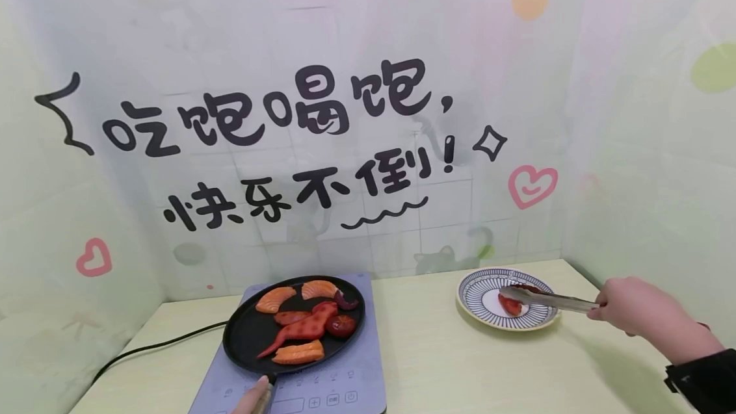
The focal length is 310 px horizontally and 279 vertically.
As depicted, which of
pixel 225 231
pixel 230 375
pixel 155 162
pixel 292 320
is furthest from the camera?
pixel 225 231

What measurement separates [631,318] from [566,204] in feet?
1.25

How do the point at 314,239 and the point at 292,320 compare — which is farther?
the point at 314,239

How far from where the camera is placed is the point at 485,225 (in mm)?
717

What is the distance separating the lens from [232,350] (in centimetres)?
53.3

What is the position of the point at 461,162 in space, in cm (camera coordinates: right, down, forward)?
(19.8, -10.4, 64.9)

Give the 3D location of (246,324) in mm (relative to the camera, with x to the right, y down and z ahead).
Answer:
(-228, 245, 596)

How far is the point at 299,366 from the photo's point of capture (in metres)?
0.50

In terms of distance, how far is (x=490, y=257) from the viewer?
29.71 inches

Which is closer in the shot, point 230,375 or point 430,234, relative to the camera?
point 230,375

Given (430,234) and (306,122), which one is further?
(430,234)

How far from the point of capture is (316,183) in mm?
645

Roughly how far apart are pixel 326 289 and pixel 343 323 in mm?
125

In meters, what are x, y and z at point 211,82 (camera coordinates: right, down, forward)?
(-0.271, -0.239, 0.567)

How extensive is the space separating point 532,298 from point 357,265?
38.4 cm

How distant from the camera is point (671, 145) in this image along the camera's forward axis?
18.78 inches

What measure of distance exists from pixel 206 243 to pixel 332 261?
0.28 metres

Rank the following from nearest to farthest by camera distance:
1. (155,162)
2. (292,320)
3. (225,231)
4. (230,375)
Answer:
1. (230,375)
2. (292,320)
3. (155,162)
4. (225,231)

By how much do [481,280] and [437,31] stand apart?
56.2cm

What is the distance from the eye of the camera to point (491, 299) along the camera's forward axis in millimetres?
642

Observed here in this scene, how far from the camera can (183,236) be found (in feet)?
2.36

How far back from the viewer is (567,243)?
0.72 m

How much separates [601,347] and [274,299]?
0.61 m
